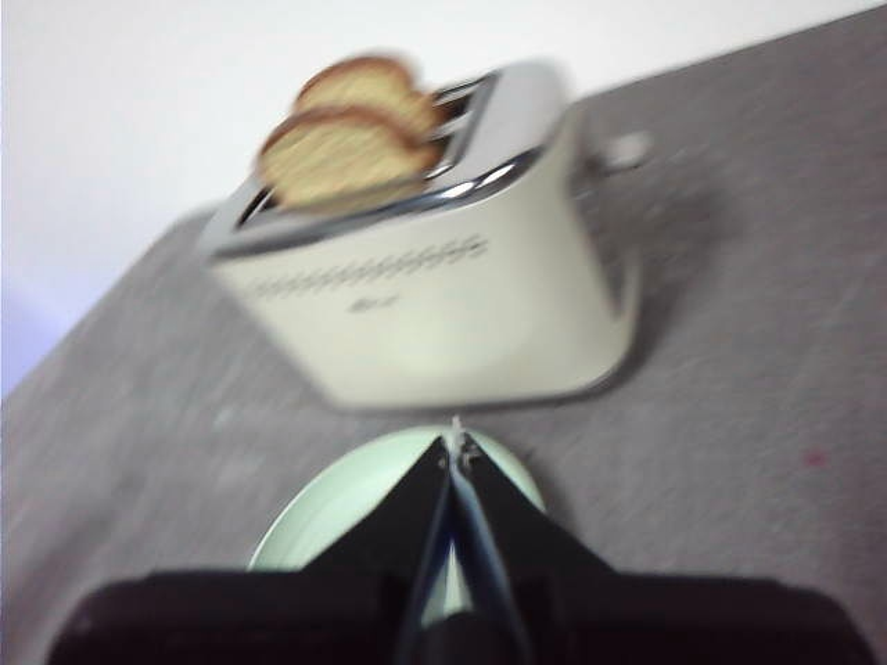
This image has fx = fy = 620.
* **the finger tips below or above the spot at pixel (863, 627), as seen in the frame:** above
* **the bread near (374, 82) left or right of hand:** left
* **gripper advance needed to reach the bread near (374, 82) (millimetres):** 297
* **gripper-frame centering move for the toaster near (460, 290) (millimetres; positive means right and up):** [4, -33]
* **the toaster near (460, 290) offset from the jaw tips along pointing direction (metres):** 0.221
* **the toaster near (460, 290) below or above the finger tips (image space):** above
